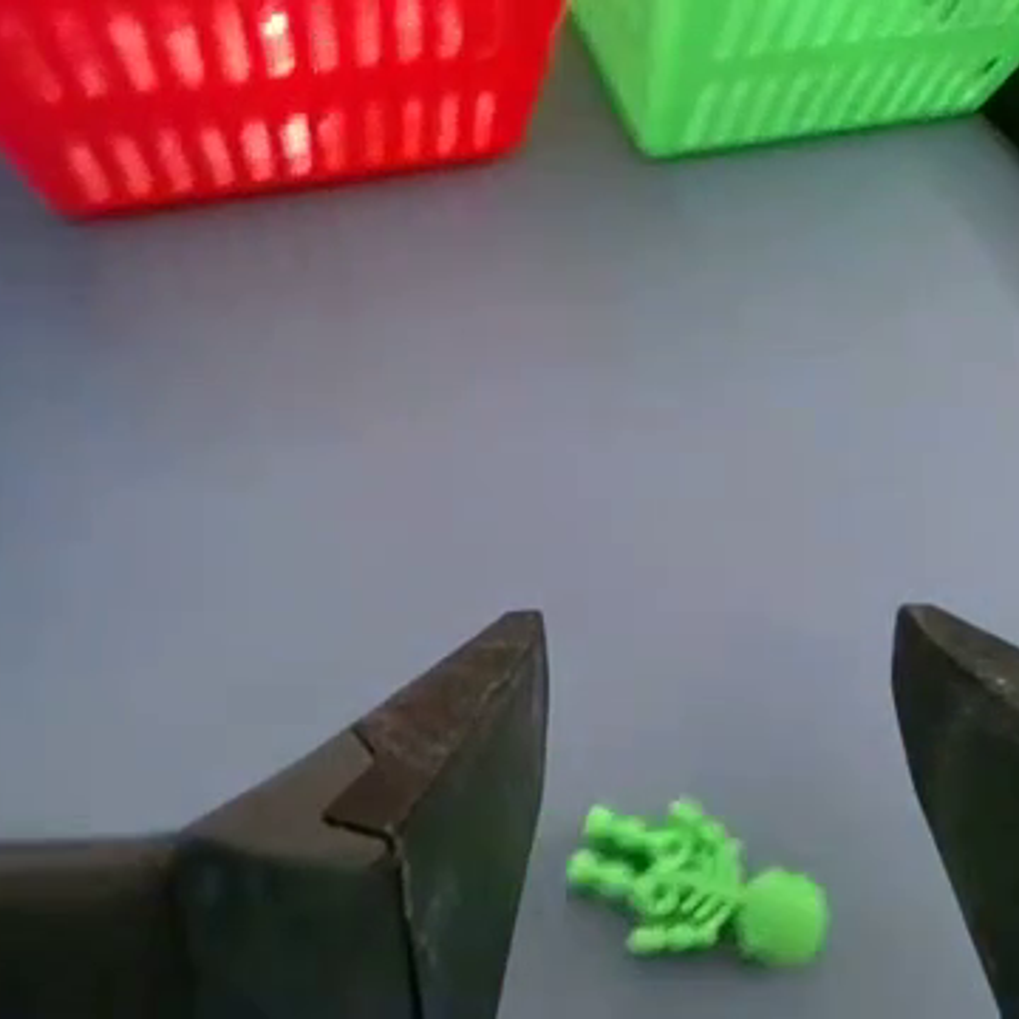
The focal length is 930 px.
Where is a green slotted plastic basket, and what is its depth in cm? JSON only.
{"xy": [737, 72], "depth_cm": 17.6}
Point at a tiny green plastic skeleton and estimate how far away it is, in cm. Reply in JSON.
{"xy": [663, 867], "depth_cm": 12.3}
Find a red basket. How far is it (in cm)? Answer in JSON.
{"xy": [154, 103], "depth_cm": 14.8}
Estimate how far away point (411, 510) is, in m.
0.153
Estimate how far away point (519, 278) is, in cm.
17.9
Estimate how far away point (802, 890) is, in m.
0.124
